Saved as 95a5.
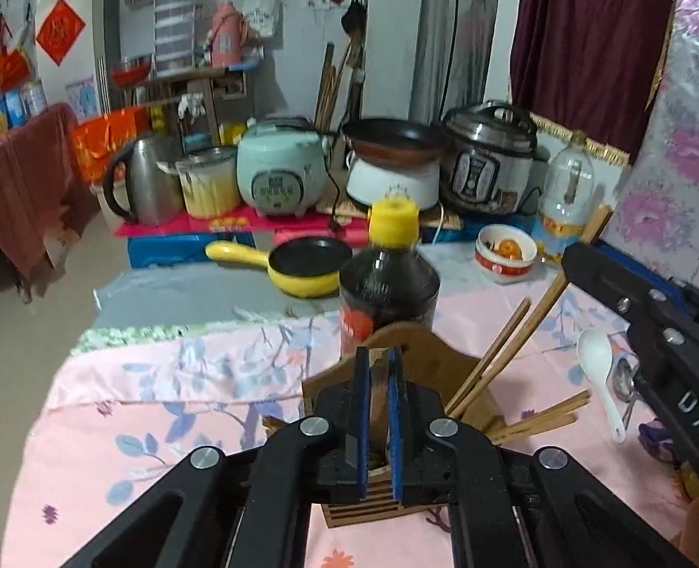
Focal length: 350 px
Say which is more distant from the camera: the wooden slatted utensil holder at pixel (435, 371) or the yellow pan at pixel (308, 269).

The yellow pan.

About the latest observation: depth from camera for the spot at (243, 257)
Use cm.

64.1 centimetres.

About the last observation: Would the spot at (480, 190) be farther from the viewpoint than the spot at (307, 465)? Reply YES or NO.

YES.

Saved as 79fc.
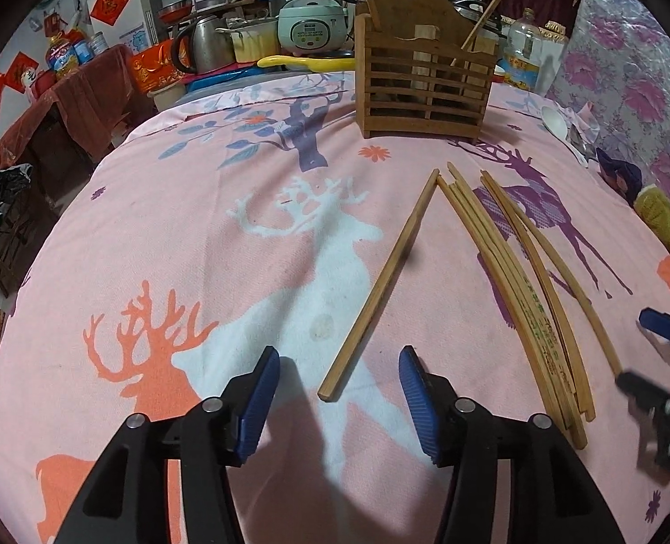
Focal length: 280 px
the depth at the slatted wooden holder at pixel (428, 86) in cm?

22.3 centimetres.

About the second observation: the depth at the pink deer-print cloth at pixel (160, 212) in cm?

19.5 centimetres.

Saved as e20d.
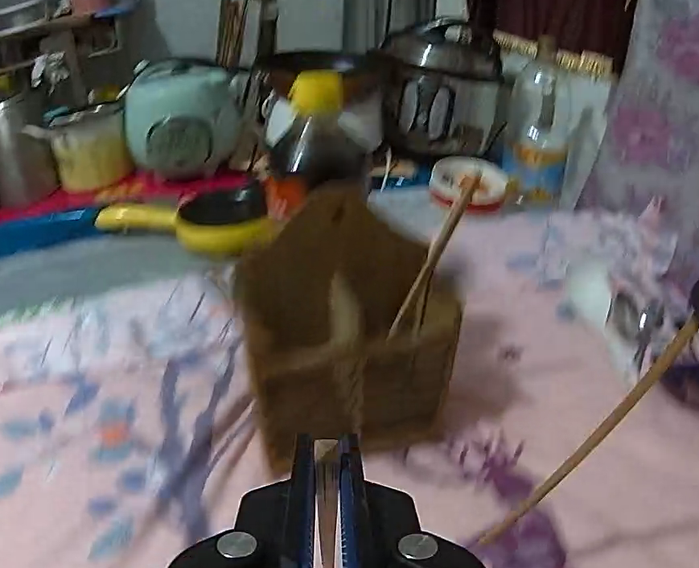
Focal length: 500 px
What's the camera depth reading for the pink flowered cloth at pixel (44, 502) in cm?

30.6 centimetres.

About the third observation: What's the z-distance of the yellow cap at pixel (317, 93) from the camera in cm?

31.8 centimetres.

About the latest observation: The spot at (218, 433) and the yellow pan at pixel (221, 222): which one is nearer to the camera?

The spot at (218, 433).

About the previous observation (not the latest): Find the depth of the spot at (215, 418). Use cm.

6.8 centimetres.

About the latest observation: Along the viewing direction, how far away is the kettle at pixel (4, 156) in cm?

75.6 centimetres.

